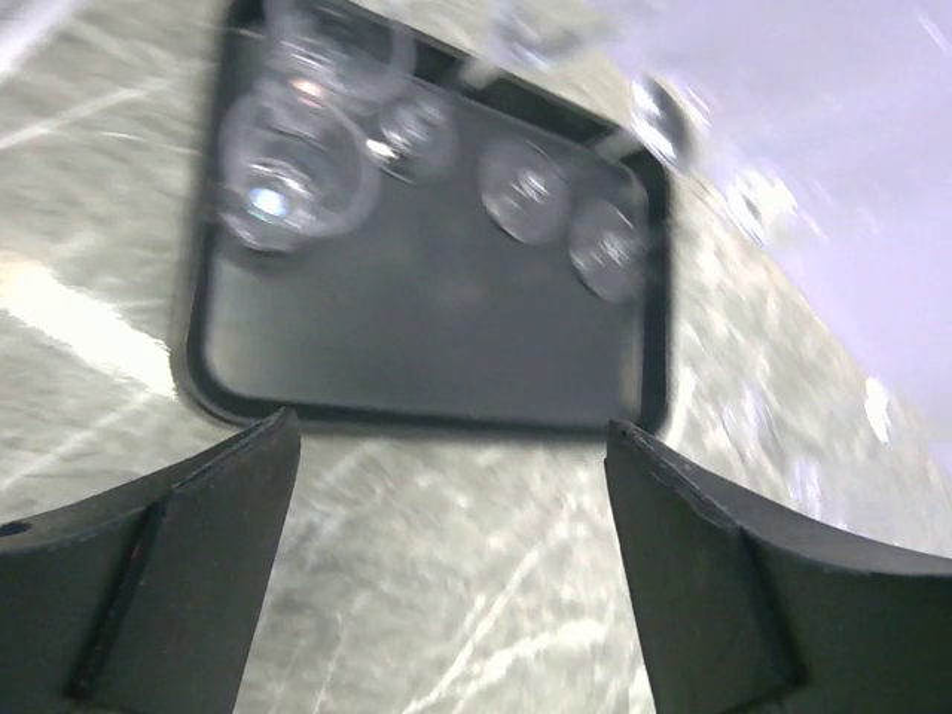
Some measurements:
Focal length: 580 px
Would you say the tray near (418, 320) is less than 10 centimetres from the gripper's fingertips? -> no
